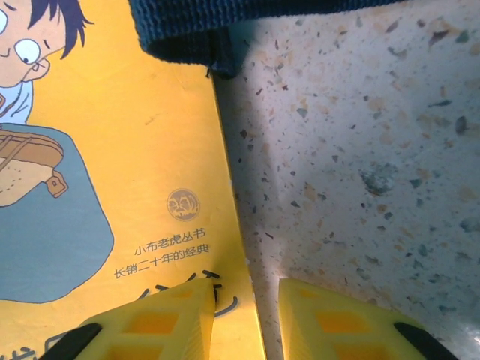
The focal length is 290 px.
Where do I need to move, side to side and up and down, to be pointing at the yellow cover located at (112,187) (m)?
left by 0.044 meters, up by 0.028 meters
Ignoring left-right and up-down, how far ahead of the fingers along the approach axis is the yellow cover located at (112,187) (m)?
0.017 meters
